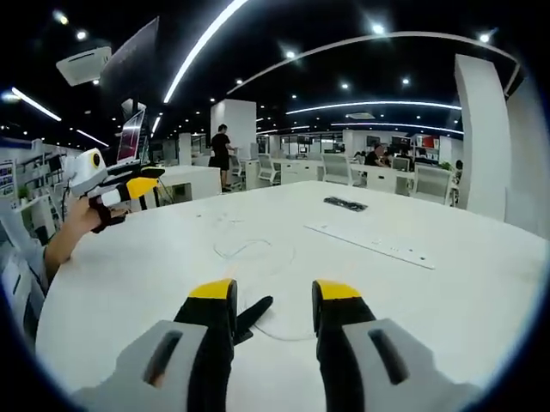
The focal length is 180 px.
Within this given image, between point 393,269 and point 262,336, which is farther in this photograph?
point 393,269

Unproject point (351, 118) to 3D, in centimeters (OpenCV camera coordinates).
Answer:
(226.8, -256.0, 459.9)

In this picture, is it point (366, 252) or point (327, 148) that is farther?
point (327, 148)

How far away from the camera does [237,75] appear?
10.585 ft

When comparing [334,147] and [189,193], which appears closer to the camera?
[189,193]

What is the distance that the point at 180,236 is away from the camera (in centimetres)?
36.6

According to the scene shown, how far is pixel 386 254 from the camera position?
286 millimetres

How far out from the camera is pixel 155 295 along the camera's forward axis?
18.6 cm

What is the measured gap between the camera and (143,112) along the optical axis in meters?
0.586

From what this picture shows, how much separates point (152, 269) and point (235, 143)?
15.612ft

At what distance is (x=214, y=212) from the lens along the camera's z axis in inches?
20.95

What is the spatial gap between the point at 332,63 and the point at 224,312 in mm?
3994

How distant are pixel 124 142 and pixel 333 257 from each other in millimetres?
1079

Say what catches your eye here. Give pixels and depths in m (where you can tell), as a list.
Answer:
- white desk [430,292]
- thin white earphone wire [254,251]
- long white strip [371,243]: 0.331 m
- black Velcro strap [254,315]: 0.172 m

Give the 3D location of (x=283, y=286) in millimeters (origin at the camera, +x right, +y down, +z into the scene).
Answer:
(12, 112, 230)

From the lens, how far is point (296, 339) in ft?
0.479

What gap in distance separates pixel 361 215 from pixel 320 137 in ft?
16.086

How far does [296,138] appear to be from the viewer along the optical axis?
4866 millimetres
